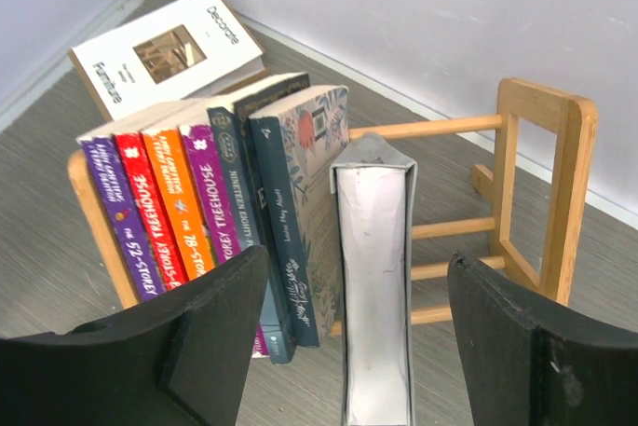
Seen from the wrist camera, the large grey-covered book @ (372, 171) is offset from the fingertips by 0.3 inches to the right.
